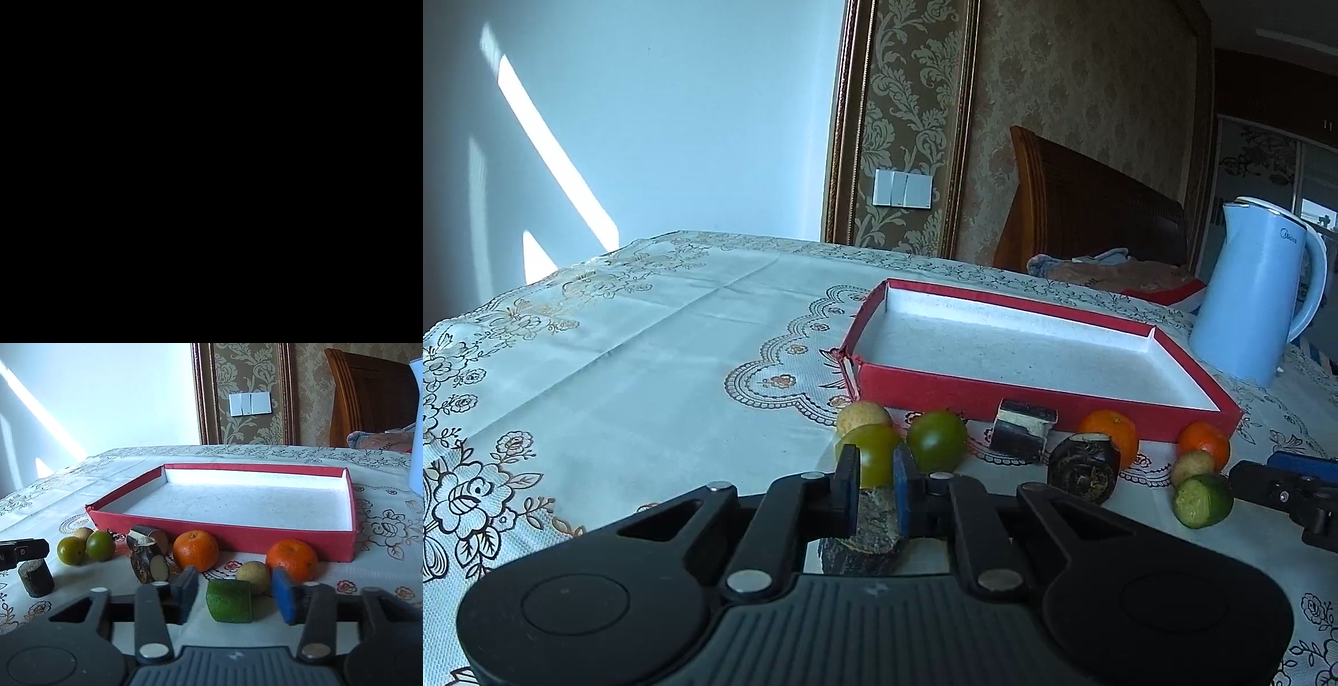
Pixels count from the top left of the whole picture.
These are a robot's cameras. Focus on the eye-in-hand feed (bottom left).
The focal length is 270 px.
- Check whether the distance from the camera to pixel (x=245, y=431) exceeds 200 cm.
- No.
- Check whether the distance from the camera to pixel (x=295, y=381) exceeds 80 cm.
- Yes.
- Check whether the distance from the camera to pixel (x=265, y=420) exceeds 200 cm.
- No.
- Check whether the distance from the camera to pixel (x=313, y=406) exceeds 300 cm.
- No.
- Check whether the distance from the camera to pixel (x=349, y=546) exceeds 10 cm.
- Yes.
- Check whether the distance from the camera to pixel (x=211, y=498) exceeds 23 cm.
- Yes.
